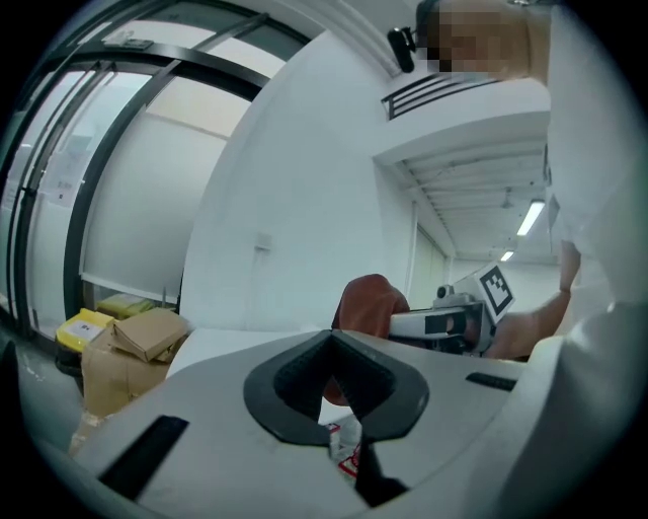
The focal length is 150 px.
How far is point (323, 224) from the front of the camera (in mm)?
1050

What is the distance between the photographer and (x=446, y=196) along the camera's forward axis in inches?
76.73

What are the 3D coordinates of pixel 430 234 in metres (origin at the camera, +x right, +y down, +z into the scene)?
(2.416, -0.528, 3.101)

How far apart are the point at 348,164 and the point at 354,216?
456 millimetres

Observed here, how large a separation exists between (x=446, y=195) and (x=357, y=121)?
172.8cm

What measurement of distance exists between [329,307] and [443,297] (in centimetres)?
95.7

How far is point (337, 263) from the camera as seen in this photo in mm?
1136

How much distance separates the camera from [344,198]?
116.5cm

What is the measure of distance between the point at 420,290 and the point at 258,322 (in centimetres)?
306.5

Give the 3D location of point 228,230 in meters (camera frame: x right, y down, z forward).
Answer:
(-0.498, -0.138, 0.696)

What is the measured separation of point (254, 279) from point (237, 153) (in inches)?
27.82

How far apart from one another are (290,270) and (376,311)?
31.23 inches

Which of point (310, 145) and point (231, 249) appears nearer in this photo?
point (231, 249)

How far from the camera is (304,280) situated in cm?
96.9

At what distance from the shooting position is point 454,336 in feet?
0.446

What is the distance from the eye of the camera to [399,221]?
177.6 cm

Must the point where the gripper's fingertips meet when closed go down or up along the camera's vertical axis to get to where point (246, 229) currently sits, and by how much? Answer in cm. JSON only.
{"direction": "up", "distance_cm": 20.3}

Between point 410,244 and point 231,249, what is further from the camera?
point 410,244

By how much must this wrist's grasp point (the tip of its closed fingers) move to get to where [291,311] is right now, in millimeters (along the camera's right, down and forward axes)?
(-226, 286, 802)

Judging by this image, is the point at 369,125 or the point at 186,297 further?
the point at 369,125

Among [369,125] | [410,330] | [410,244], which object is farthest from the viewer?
[410,244]

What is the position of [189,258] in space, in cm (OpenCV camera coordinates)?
(-63.9, 0.7, 57.8)

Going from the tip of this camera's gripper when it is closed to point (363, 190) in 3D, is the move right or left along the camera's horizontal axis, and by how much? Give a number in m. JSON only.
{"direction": "right", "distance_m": 0.340}

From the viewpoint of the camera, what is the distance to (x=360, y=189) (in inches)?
50.51

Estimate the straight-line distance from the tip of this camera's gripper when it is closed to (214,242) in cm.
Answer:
79.1

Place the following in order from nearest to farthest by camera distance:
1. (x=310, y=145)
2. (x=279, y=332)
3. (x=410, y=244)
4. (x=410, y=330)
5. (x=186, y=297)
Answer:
(x=410, y=330) < (x=186, y=297) < (x=279, y=332) < (x=310, y=145) < (x=410, y=244)

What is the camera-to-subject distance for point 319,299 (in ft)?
3.400
